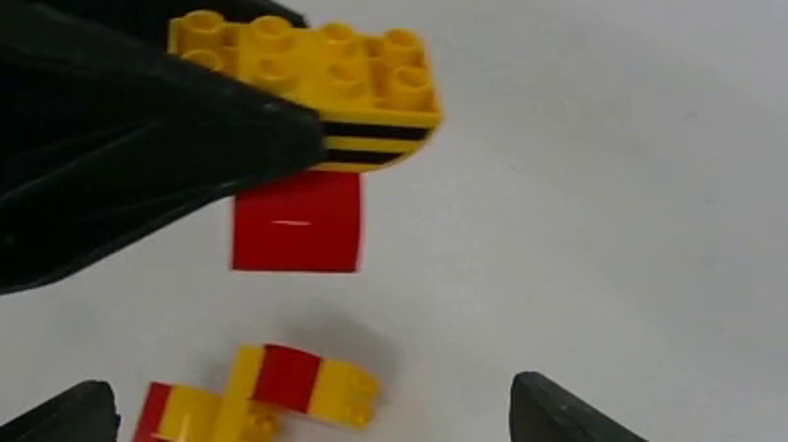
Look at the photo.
distance left right from fingers to the yellow lego at (346, 390)? (in centimeters) 1.0 to the right
Please report the left/right offset of the red lego at (298, 224) from the gripper. (in centimeters) 0.4 to the left
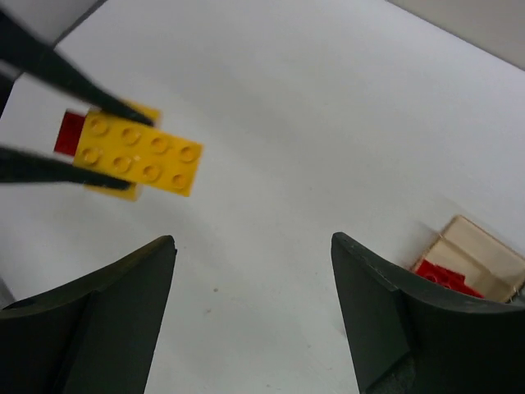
distance left right from fingers to the red lego at (68, 139)? (in centimeters) 12.5 to the left
Please report the left/right offset of the yellow lego at (125, 149) from the gripper. (in centimeters) 7.1 to the left
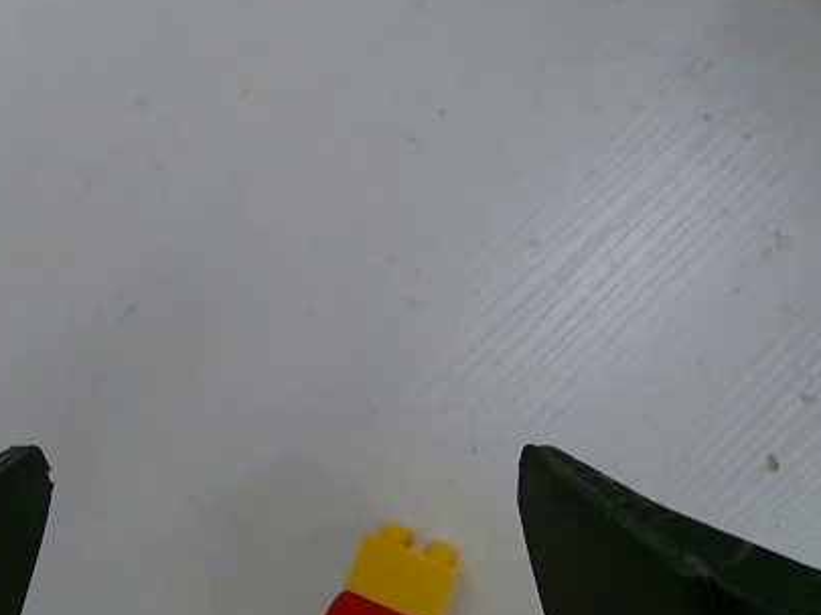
distance left right from fingers to the yellow brick at (408, 579)? (in centimeters) 3.7 to the right
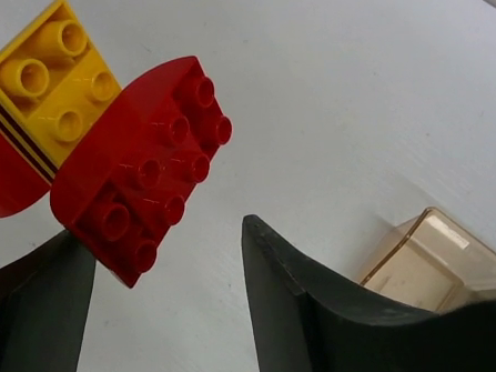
distance left right from fingers to the red lego at (127, 182)? (in centimeters) 1.0 to the left
